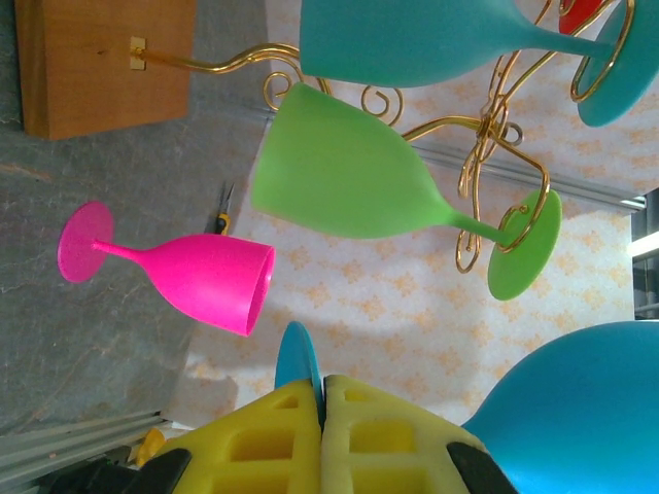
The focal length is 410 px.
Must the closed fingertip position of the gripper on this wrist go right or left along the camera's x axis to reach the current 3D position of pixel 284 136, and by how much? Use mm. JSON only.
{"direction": "left", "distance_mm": 22}

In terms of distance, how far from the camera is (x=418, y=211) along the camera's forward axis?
0.24 m

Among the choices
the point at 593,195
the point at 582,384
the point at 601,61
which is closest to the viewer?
the point at 582,384

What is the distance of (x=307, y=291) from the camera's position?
90.0 centimetres

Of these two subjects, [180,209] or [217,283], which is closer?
[217,283]

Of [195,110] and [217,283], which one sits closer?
[217,283]

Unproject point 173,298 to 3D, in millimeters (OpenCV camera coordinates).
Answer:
(-129, 44, 345)

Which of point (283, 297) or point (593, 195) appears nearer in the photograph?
point (283, 297)

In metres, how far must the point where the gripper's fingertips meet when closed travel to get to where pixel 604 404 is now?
0.07

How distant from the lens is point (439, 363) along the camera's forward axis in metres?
0.87

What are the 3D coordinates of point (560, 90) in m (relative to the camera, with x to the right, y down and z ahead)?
(0.444, -0.297, 0.755)

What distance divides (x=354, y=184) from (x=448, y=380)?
0.75m

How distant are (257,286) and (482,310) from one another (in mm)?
671

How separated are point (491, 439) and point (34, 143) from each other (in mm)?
323

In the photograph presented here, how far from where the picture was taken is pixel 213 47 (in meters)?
0.54

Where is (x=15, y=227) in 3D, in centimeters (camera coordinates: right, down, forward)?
(-21.6, -1.4, 28.1)

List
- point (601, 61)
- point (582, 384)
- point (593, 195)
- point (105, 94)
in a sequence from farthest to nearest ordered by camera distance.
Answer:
1. point (593, 195)
2. point (105, 94)
3. point (601, 61)
4. point (582, 384)

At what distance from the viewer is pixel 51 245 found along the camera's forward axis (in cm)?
32.1

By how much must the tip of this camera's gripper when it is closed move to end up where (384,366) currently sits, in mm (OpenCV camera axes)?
(127, 219, 768)

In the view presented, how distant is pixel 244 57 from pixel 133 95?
0.342ft

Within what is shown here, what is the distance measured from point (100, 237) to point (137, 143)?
0.10 m

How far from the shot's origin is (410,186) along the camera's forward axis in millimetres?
236

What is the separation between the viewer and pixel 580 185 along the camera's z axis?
0.99 metres

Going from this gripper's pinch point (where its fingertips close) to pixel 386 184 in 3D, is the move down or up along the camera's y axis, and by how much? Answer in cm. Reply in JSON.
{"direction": "up", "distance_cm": 7.1}

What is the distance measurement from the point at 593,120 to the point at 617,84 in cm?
2.3

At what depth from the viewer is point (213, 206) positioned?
716mm

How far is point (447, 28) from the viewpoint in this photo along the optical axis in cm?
19.3
